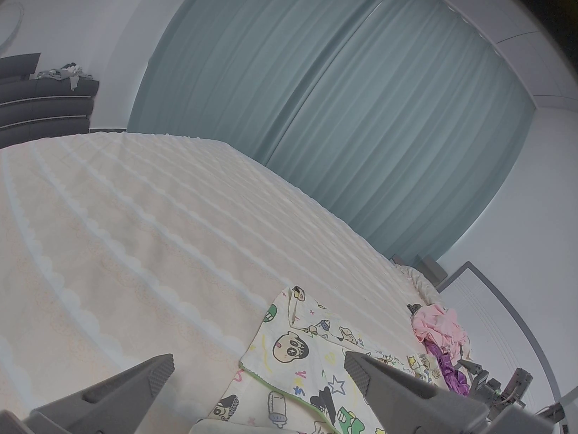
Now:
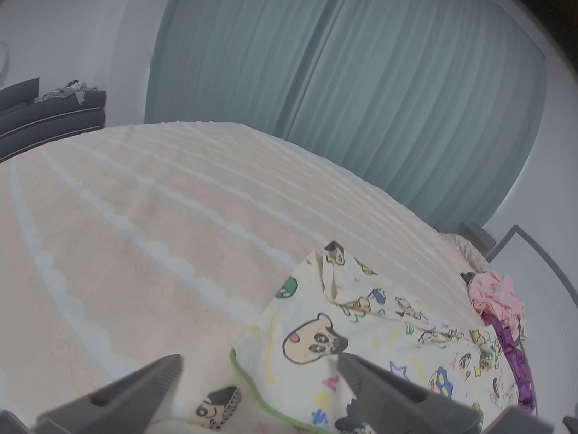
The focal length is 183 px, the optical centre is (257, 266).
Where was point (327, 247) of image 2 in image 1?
[293, 289]
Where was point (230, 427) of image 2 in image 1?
[233, 420]
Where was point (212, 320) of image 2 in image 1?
[216, 351]
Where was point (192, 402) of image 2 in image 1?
[209, 407]
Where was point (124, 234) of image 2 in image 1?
[140, 278]
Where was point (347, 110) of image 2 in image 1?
[326, 145]
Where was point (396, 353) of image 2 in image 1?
[339, 368]
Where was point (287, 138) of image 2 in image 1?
[268, 163]
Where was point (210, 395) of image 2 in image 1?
[221, 401]
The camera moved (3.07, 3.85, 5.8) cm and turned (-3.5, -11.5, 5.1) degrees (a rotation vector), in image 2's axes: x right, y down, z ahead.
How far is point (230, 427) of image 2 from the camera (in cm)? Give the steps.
In image 1: (233, 420)
Lens distortion: too large to triangulate
Estimated depth ≈ 7.4 cm
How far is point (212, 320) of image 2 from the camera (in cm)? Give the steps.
In image 1: (216, 351)
Lens distortion: too large to triangulate
Estimated depth ≈ 11.6 cm
